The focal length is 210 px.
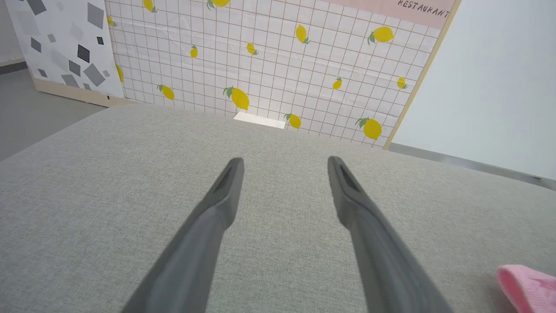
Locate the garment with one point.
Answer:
(525, 287)

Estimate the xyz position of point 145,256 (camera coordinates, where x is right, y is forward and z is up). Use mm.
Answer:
(-112, 180, -92)

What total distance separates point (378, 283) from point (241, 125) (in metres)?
0.37

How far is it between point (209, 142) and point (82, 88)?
3.273 ft

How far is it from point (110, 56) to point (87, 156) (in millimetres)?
792

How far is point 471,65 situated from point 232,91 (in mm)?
935

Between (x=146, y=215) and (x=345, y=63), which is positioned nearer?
(x=146, y=215)

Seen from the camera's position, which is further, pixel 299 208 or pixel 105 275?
pixel 299 208

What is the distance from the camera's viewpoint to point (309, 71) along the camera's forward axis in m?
0.76

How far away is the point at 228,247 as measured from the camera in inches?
7.77

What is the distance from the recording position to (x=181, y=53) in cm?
79.5

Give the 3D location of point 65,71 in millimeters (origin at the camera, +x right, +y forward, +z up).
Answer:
(-912, 888, 335)

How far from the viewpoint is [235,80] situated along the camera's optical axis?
32.30 inches

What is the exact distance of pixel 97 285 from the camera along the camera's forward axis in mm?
158

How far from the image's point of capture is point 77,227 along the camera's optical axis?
19.0 centimetres

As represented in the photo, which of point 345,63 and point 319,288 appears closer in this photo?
point 319,288

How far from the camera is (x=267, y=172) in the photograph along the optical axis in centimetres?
29.2

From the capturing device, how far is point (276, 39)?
28.63 inches
